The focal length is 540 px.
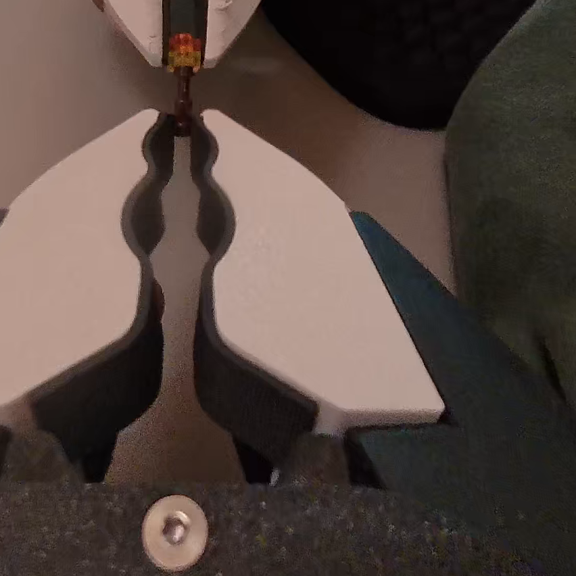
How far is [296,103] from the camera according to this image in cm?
23.2

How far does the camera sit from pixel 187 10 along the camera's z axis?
9.10 inches

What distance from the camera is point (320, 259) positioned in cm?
8.8

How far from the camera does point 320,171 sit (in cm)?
22.5

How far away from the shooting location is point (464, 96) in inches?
9.41

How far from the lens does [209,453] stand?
17.7 cm

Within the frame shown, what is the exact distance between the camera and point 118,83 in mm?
203

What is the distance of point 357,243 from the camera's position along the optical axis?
0.09 metres
